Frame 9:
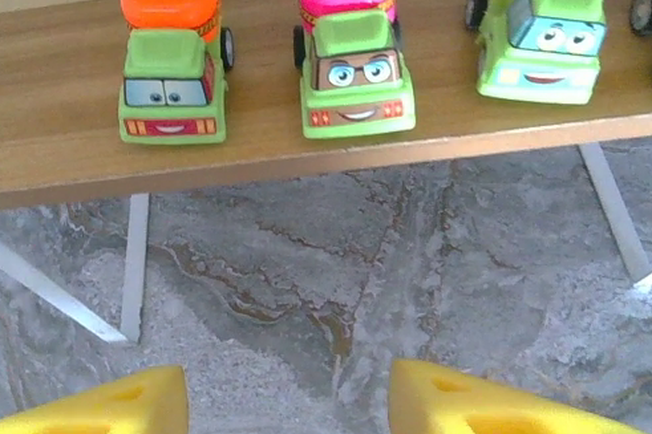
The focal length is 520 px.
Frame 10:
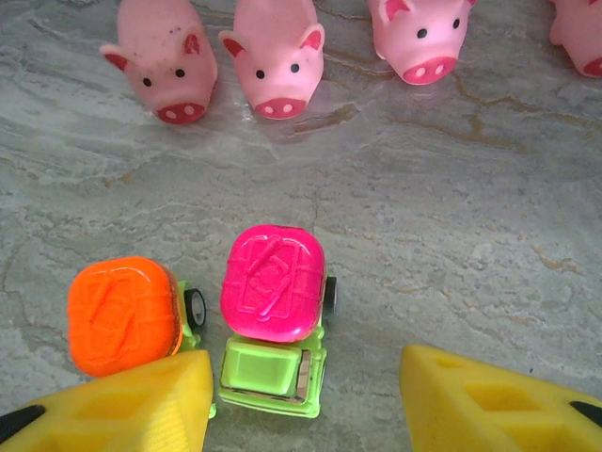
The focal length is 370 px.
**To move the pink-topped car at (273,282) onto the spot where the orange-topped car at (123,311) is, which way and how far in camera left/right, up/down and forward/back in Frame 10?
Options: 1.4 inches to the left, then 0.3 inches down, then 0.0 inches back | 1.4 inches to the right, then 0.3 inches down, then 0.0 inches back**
1.4 inches to the left, then 0.3 inches down, then 0.0 inches back

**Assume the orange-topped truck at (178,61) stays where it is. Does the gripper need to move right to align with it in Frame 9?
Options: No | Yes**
No

